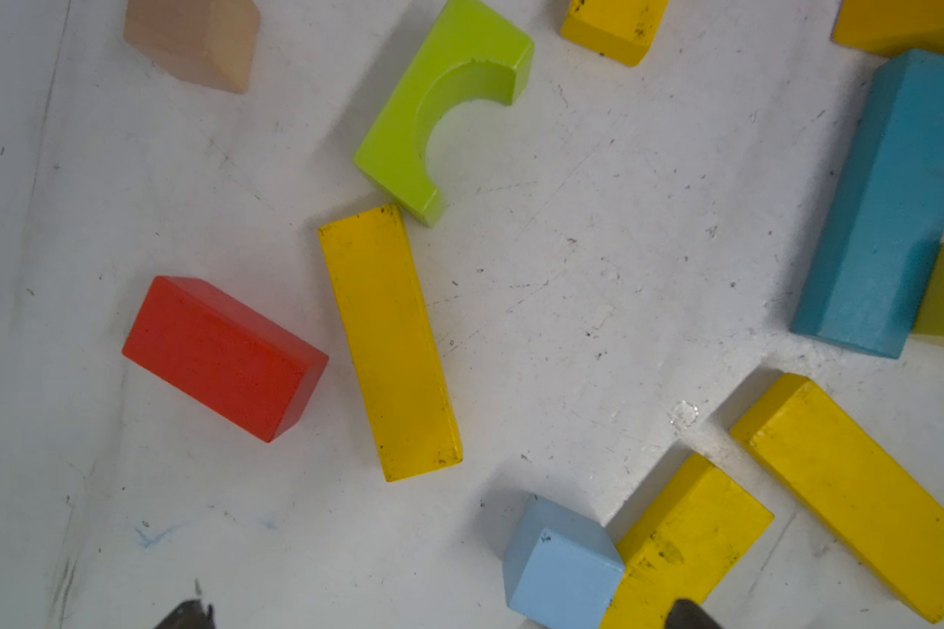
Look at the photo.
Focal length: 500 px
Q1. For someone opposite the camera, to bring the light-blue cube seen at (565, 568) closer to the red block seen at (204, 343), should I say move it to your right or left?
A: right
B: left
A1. A

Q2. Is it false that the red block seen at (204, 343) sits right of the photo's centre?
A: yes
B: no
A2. A

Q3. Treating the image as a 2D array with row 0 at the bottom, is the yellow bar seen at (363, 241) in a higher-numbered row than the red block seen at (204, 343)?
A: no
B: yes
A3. B

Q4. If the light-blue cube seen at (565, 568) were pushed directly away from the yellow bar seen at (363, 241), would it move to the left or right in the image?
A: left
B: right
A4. B

